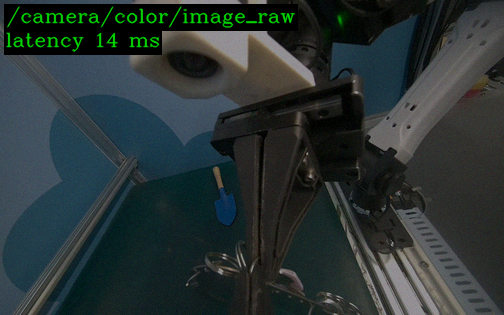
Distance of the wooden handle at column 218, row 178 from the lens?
558 mm
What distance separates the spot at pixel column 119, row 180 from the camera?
612 mm
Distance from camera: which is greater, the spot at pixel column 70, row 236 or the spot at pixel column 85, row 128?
The spot at pixel column 85, row 128
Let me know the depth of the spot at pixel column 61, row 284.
442 mm
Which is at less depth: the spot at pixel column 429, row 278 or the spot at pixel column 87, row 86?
The spot at pixel column 429, row 278
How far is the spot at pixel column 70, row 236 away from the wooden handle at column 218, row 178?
415 mm
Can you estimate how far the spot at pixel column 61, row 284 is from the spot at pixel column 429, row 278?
791 mm
